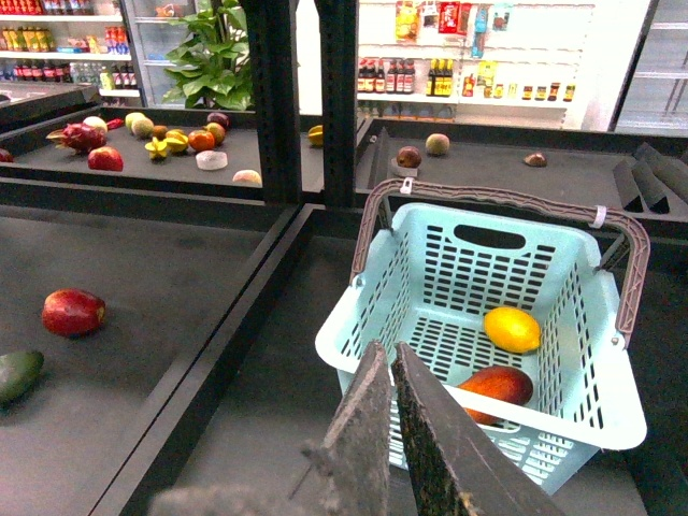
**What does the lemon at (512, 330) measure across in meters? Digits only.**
0.079

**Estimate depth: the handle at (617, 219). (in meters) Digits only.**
0.417

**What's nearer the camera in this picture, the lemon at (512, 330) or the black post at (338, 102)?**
lemon

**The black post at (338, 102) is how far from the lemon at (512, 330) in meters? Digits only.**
0.568

